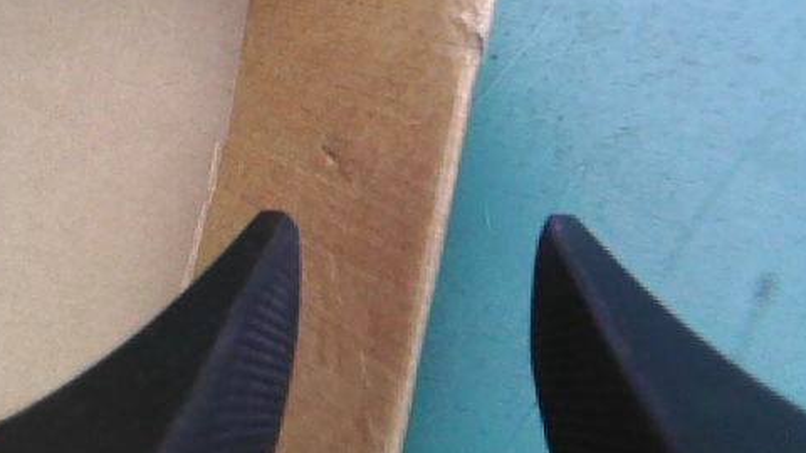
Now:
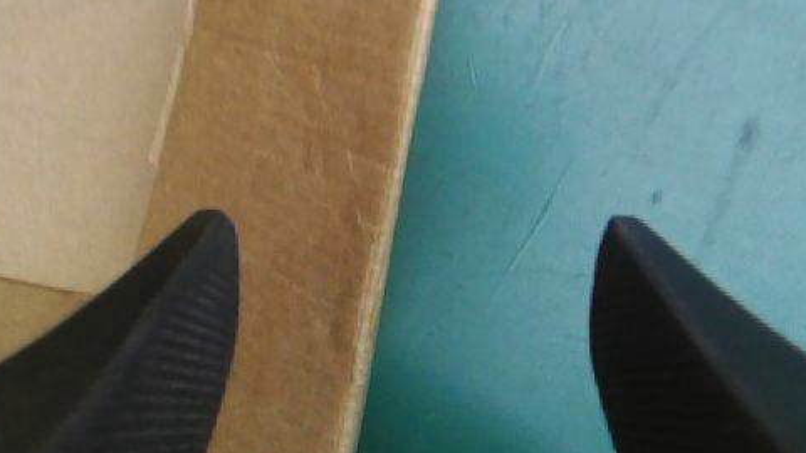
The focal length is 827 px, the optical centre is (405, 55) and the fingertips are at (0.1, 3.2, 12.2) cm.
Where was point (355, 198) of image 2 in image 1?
[367, 404]
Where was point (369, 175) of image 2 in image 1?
[381, 382]
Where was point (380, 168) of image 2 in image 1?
[391, 377]
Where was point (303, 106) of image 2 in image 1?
[319, 293]
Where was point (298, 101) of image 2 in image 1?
[314, 287]
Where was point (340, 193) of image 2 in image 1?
[352, 396]
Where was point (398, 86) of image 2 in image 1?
[411, 292]
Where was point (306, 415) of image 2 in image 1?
out of view
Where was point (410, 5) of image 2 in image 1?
[423, 209]
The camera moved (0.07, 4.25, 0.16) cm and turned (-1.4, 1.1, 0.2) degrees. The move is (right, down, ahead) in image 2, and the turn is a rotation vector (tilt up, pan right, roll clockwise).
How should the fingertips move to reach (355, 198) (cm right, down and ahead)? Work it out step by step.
Same point in image 1: (367, 404)
Lens distortion: small
Corrected for the turn = (367, 404) rotated by (1.4, -1.1, -0.2) degrees = (353, 381)
Shift in y = 381 - 198 = 183 px
Pixels from centre = 381 - 55 = 326 px
Depth = (focal length · move down - pixels from centre · move ahead) / shift = (827 · 4.25 - 326 · 0.16) / 183 = (3514.75 - 52.16) / 183 = 3462.59 / 183 = 18.9 cm
Right of the camera = (x - centre x) · depth / focal length = (355 - 405) · 18.9 / 827 = -1.1 cm
Down from the camera = (y - centre y) · depth / focal length = (198 - 55) · 18.9 / 827 = 3.3 cm
From the fingertips = (right, down, depth) - fingertips = (-1.1, 3.3, 18.9) - (0.1, 3.2, 12.2) = (-1.2, 0.1, 6.7) cm
Between the fingers? no
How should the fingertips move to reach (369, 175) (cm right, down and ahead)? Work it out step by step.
Same point in image 1: (381, 382)
Lens distortion: small
Corrected for the turn = (381, 382) rotated by (1.4, -1.1, -0.2) degrees = (366, 359)
Shift in y = 359 - 175 = 184 px
Pixels from centre = 359 - 55 = 304 px
Depth = (focal length · move down - pixels from centre · move ahead) / shift = (827 · 4.25 - 304 · 0.16) / 184 = (3514.75 - 48.64) / 184 = 3466.11 / 184 = 18.8 cm
Right of the camera = (x - centre x) · depth / focal length = (369 - 405) · 18.8 / 827 = -0.8 cm
Down from the camera = (y - centre y) · depth / focal length = (175 - 55) · 18.8 / 827 = 2.7 cm
From the fingertips = (right, down, depth) - fingertips = (-0.8, 2.7, 18.8) - (0.1, 3.2, 12.2) = (-0.9, -0.5, 6.6) cm
Between the fingers? no
